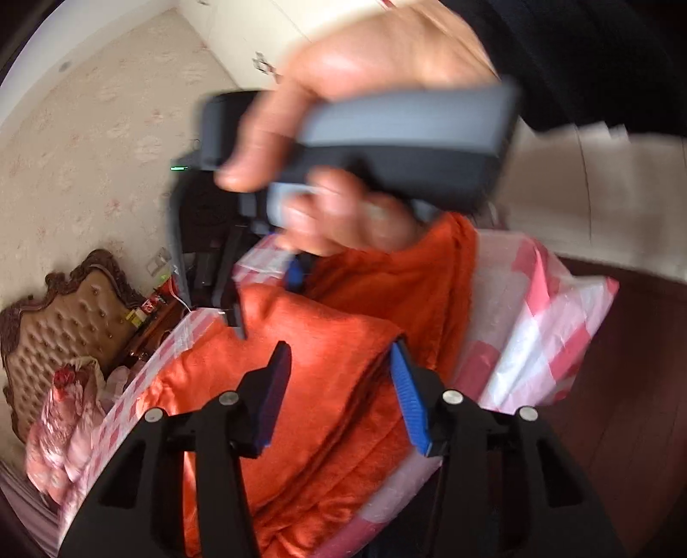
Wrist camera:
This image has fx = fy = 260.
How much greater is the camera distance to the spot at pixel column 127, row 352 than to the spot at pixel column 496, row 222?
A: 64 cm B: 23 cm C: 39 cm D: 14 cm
C
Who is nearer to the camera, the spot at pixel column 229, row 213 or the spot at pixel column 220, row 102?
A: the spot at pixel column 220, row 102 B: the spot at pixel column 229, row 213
A
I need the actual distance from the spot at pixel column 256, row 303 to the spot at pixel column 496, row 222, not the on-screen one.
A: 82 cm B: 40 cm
A
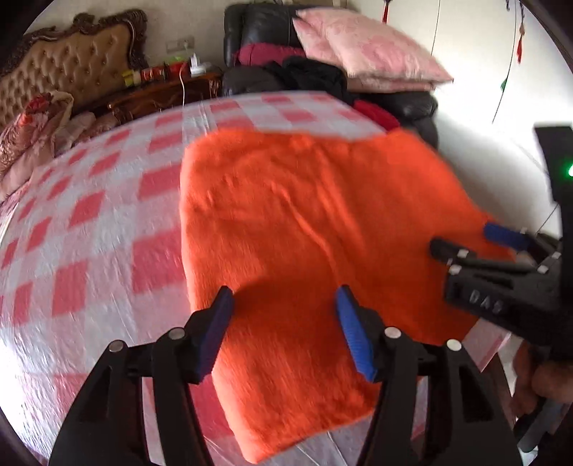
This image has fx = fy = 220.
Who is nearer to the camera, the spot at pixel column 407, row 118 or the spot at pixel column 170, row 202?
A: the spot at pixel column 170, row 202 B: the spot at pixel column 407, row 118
A
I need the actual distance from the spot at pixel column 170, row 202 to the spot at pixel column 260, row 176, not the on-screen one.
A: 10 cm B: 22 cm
A
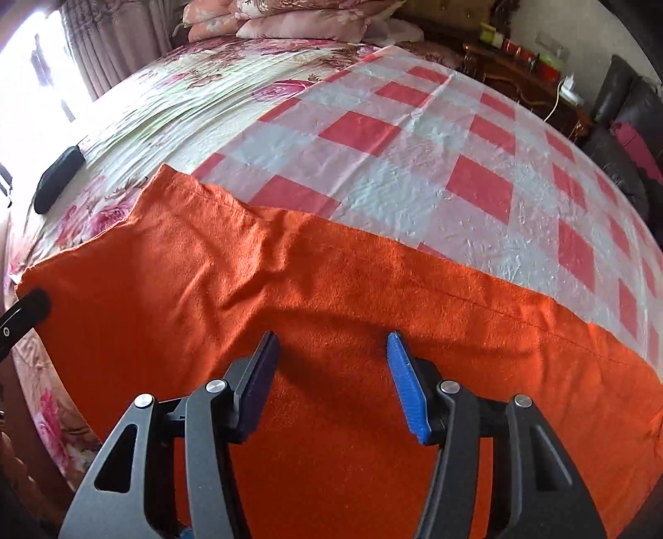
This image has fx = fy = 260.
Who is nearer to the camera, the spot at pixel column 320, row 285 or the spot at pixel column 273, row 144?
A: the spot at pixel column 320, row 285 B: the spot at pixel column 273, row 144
A
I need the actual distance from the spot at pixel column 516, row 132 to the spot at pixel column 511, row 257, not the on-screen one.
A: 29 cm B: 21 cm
B
